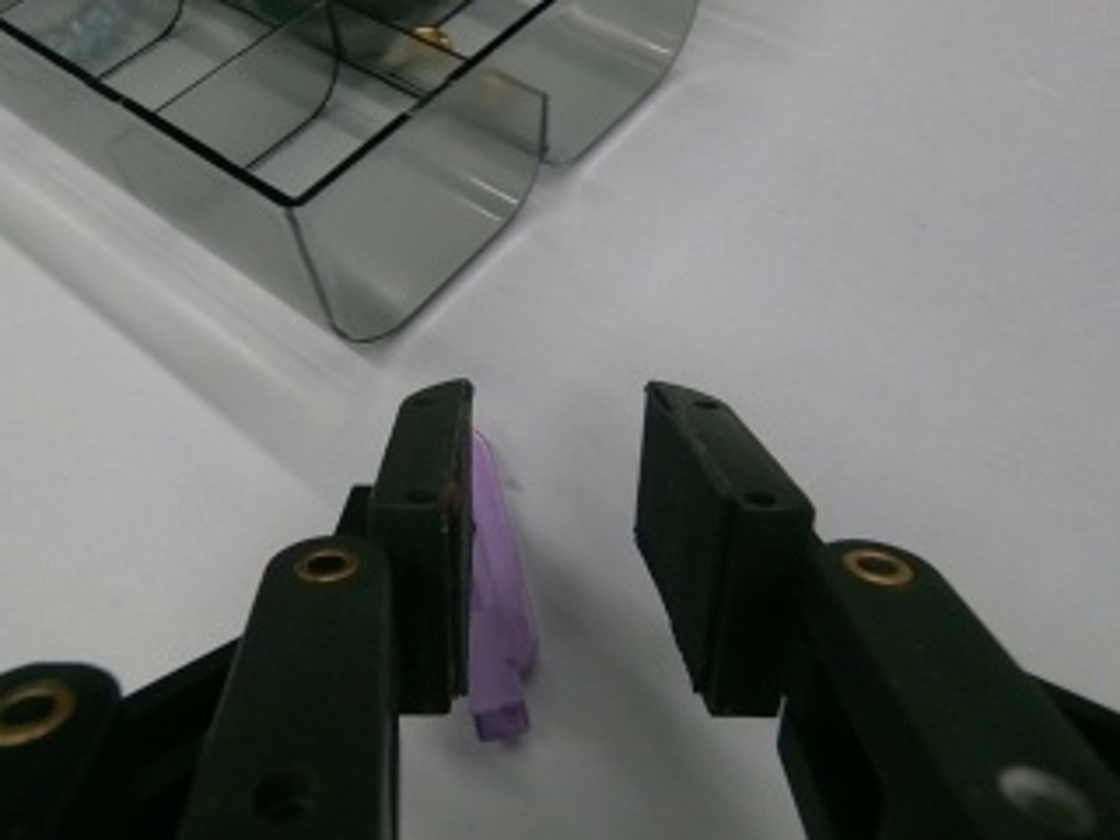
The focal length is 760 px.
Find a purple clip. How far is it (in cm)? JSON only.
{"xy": [505, 635], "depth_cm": 11.5}
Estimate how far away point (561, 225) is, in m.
0.17
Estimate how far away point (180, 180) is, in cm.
13.2
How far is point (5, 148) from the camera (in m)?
0.19
